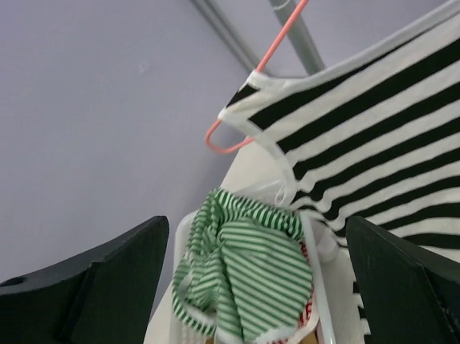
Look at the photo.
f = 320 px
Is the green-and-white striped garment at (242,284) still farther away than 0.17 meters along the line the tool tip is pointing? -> no
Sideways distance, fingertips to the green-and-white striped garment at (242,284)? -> Something like 2.1 centimeters left.
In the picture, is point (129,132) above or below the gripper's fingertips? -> Point (129,132) appears above the gripper's fingertips in the picture.
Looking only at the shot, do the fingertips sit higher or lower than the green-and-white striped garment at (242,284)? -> The fingertips are higher in the shot.
